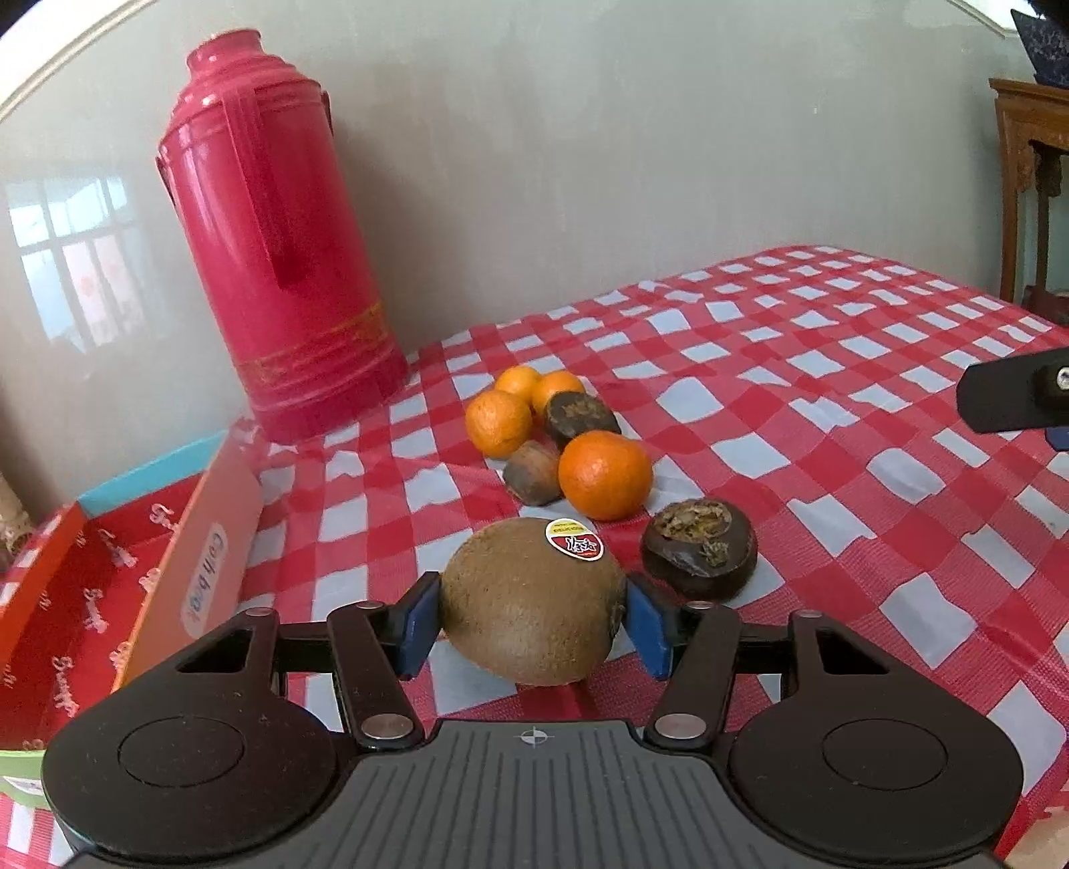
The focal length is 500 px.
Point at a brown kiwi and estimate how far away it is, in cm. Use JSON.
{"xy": [532, 613], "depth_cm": 12.0}
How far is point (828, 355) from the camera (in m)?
0.301
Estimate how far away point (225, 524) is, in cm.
23.6
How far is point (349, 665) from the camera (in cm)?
7.6
